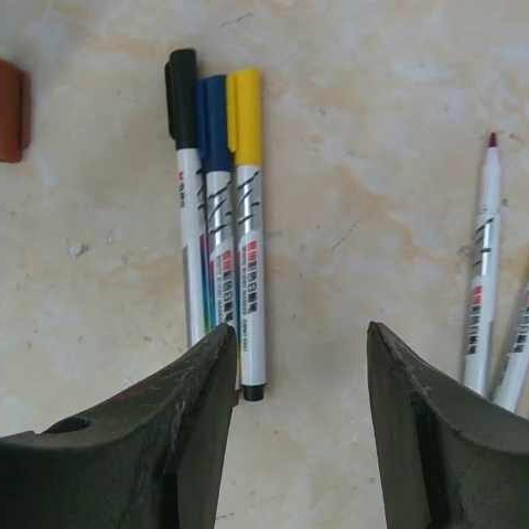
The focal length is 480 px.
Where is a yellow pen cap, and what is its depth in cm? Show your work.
Pixel: (245, 96)
Endpoints: (243, 70), (246, 164)
Span in pixels = sqrt((246 - 243)**2 + (164 - 70)**2) = 94 px
Real span ~ 3.9 cm
Distance = focal length * real span / span in pixels = 480 * 3.9 / 94 = 19.9 cm
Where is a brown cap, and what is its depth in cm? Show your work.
Pixel: (8, 79)
Endpoints: (8, 61), (10, 162)
Span in pixels = sqrt((10 - 8)**2 + (162 - 61)**2) = 101 px
Real span ~ 4.1 cm
Distance = focal length * real span / span in pixels = 480 * 4.1 / 101 = 19.5 cm
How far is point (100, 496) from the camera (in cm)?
5.2
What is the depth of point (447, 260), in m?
0.214
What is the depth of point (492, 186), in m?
0.211
